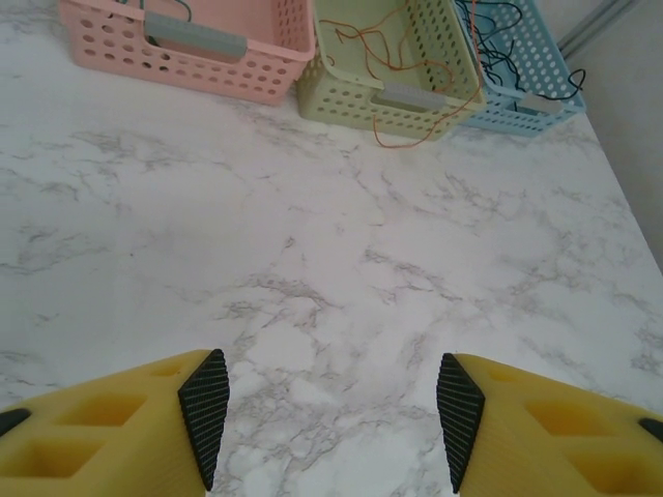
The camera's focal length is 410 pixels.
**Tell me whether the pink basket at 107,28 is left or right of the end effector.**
Left!

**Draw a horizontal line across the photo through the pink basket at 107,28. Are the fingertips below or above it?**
Below.

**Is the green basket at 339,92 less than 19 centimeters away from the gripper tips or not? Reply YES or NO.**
NO

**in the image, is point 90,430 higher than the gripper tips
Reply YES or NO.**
NO.

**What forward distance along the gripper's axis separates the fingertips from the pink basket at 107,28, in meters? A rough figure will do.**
0.30 meters.

